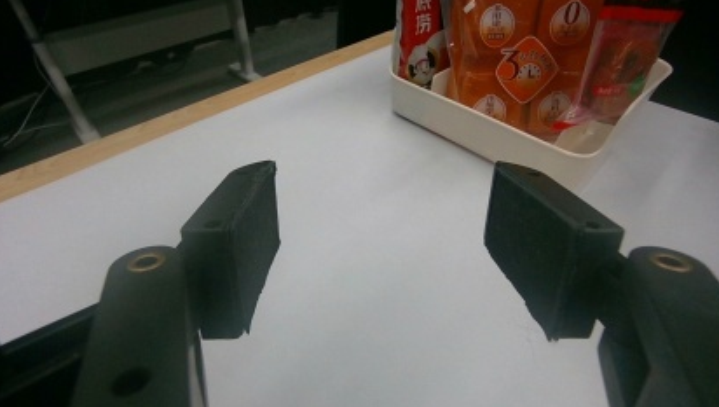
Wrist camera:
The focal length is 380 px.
Of the pair the surface at column 449, row 93 and the surface at column 225, row 58, the one farther out is the surface at column 225, row 58.
The distance from the camera to the surface at column 68, row 109 is 1395 mm.
The photo places the surface at column 438, row 89 at a depth of 385 mm.
From the lens, the surface at column 456, row 311 is about 259 mm away.
The distance from the camera to the surface at column 46, row 240 comes out to 295 mm.
